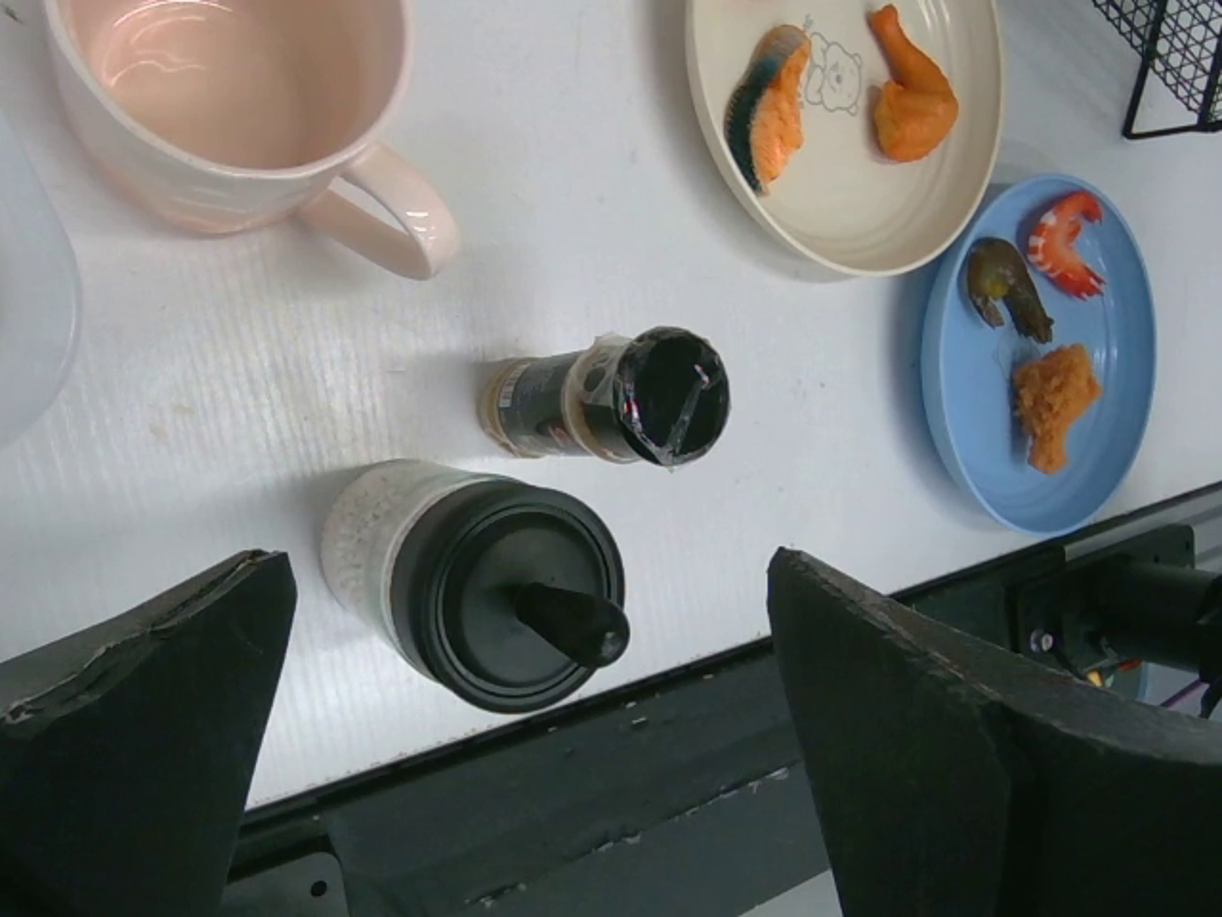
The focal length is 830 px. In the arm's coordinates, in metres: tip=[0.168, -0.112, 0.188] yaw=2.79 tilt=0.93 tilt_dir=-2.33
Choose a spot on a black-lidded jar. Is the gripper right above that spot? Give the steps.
Black-lidded jar: pixel (480, 585)
Going straight down, the gripper lands at: (310, 495)
Gap right in the image ≈ 0.018 m
Gap up in the image ≈ -0.015 m
Image right, in the arm's axes = (cos(yaw), sin(yaw)) = (cos(2.79), sin(2.79)) = (-0.939, 0.344)
Image up, in the arm's axes = (-sin(yaw), cos(yaw)) = (-0.344, -0.939)
Move = gap right × image right + gap up × image up = 0.018 × (-0.939, 0.344) + (-0.015) × (-0.344, -0.939) = (-0.012, 0.020) m
Target = tip + move = (0.168, -0.112) + (-0.012, 0.020) = (0.156, -0.092) m
Length of the move = √((-0.012)² + 0.020²) = 0.023 m
Lined up (within 0.02 m)? 0.023 ≥ 0.02, so no
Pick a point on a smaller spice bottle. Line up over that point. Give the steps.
Smaller spice bottle: pixel (608, 400)
Going straight down, the gripper lands at: (310, 495)
Gap right in the image ≈ 0.063 m
Gap up in the image ≈ 0.034 m
Image right, in the arm's axes = (cos(yaw), sin(yaw)) = (cos(2.79), sin(2.79)) = (-0.939, 0.344)
Image up, in the arm's axes = (-sin(yaw), cos(yaw)) = (-0.344, -0.939)
Move = gap right × image right + gap up × image up = 0.063 × (-0.939, 0.344) + 0.034 × (-0.344, -0.939) = (-0.071, -0.010) m
Target = tip + move = (0.168, -0.112) + (-0.071, -0.010) = (0.097, -0.122) m
Length of the move = √((-0.071)² + (-0.010)²) = 0.072 m
Lined up to begin with (within 0.02 m)? 0.072 ≥ 0.02, so no
